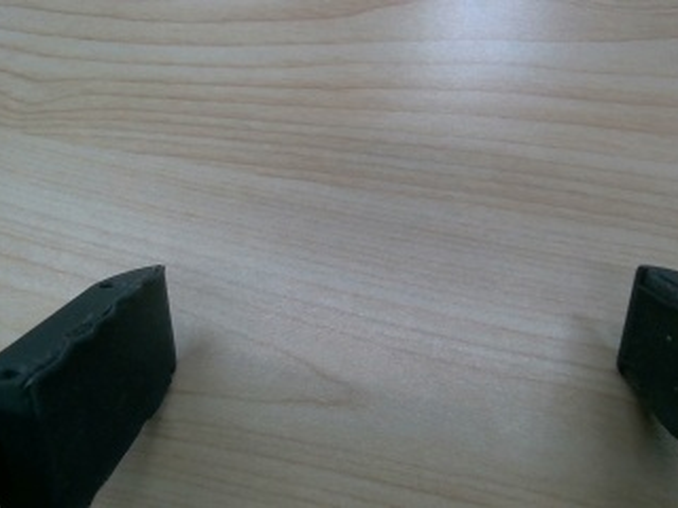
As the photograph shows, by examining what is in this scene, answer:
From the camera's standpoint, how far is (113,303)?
70mm

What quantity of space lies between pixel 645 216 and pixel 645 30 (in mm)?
70

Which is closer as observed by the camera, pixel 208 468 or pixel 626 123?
pixel 208 468

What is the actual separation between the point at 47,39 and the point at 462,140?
0.13m

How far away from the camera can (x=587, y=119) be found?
12.4 centimetres

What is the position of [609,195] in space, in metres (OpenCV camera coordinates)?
(0.068, -0.015, 0.113)

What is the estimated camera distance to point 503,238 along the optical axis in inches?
4.30

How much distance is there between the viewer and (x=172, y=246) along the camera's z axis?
4.41 inches

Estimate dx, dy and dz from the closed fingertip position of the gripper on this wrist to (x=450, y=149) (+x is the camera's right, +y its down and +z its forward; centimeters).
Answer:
(1.6, -3.4, 0.9)

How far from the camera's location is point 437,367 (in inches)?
3.80

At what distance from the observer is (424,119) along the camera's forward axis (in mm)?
126

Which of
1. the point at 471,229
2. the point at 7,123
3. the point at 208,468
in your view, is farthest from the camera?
the point at 7,123

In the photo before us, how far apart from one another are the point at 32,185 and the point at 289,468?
9.7cm

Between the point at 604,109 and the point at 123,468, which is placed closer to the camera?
the point at 123,468

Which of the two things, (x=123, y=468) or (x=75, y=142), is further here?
(x=75, y=142)

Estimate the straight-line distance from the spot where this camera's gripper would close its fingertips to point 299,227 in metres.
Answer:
0.03

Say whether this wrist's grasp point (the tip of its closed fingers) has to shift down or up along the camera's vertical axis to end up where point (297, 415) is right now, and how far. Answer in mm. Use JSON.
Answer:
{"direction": "down", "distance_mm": 26}

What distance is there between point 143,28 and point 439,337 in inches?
5.16

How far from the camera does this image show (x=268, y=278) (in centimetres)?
10.7

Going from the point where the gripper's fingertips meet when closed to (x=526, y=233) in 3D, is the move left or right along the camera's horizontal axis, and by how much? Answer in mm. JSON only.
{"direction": "right", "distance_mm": 32}

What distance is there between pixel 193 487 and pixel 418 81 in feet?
0.38

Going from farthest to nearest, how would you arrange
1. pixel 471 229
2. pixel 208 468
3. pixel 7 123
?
pixel 7 123, pixel 471 229, pixel 208 468

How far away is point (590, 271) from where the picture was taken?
0.10 metres

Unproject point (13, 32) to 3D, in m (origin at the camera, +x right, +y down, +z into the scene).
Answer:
(-0.102, -0.070, 0.148)

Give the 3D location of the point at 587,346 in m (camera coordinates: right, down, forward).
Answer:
(0.054, 0.020, 0.097)

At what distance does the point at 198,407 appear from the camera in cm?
9.5

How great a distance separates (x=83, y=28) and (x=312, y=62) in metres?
0.07
